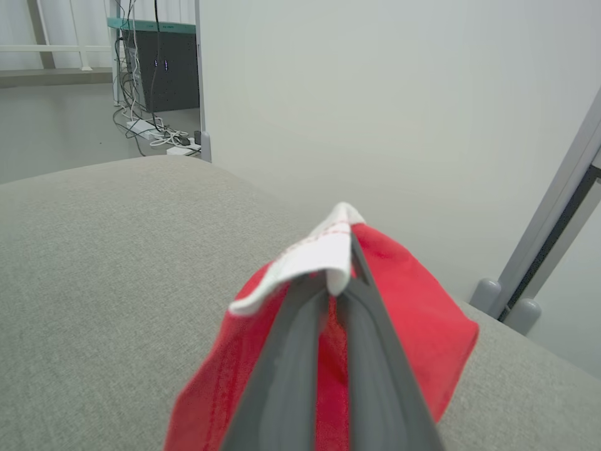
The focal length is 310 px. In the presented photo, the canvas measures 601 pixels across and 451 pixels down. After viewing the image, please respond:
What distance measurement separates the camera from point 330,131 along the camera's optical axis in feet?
2.30

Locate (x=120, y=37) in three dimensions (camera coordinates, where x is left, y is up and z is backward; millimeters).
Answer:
(1053, 1105, -1862)

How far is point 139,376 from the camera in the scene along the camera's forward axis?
21.9 cm

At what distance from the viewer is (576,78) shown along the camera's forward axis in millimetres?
362

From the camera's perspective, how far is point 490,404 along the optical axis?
21.4cm

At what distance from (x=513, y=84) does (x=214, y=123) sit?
87.2cm

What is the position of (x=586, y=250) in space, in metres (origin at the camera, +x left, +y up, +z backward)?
(-0.437, -0.038, -0.413)

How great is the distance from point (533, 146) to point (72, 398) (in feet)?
1.95

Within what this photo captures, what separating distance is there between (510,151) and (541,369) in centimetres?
34.0

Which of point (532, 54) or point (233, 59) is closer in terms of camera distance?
point (532, 54)

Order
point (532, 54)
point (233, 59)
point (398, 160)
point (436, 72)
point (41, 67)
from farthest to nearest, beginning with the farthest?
point (41, 67) → point (233, 59) → point (398, 160) → point (436, 72) → point (532, 54)

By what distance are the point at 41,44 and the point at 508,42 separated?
3.18 metres

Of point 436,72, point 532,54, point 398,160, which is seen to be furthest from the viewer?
point 398,160

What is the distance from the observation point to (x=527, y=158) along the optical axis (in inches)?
17.14

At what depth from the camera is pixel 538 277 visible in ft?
1.56

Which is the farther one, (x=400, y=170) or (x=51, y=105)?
(x=51, y=105)

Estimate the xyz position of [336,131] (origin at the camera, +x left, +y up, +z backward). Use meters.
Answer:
(-0.082, 0.215, -0.688)

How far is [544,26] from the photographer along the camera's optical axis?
1.214 ft

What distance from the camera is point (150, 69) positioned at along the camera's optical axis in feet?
6.18

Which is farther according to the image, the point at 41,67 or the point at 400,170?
the point at 41,67

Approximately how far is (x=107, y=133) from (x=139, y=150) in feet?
0.98

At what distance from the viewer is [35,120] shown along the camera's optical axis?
1.79 m

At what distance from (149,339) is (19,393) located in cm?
7.9
